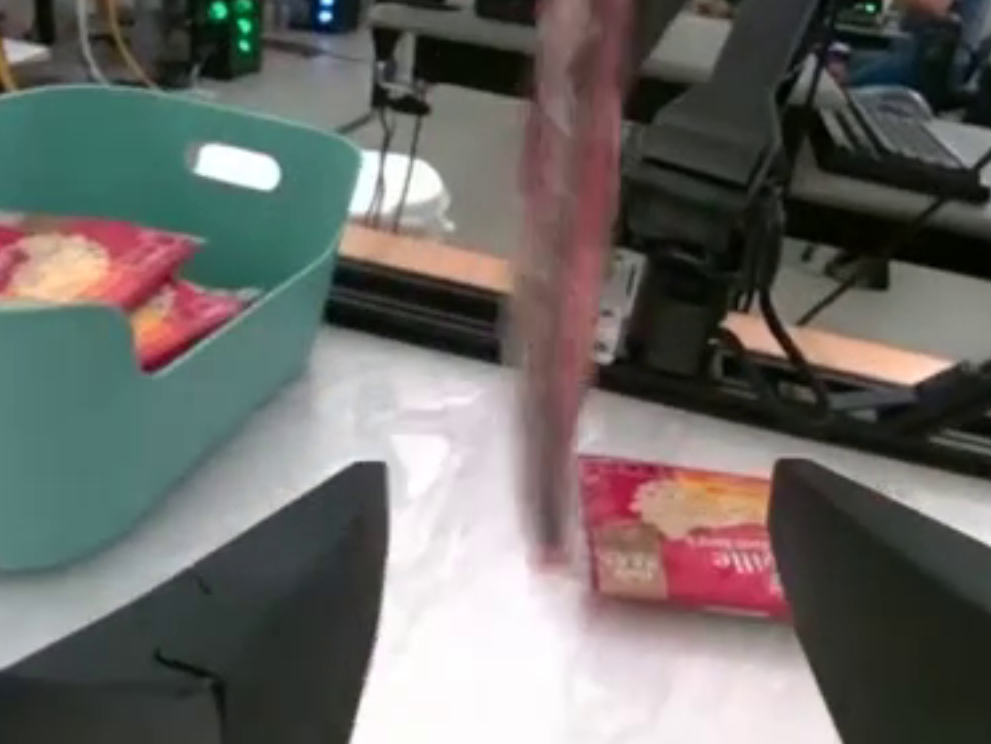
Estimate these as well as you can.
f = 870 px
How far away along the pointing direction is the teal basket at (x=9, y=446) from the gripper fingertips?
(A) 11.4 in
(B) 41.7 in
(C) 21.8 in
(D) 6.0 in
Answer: (D)
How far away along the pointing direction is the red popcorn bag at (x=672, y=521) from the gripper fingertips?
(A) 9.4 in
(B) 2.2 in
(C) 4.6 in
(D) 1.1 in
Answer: (A)
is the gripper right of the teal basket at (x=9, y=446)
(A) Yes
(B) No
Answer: (A)
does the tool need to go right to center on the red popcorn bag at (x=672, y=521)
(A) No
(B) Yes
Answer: (B)
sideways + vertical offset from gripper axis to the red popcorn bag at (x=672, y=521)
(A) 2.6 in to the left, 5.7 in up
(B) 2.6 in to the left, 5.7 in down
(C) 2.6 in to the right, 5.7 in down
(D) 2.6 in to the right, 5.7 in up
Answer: (C)
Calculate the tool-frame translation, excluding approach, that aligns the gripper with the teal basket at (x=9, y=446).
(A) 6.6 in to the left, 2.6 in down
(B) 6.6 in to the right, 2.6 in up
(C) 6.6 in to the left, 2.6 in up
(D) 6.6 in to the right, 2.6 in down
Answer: (A)
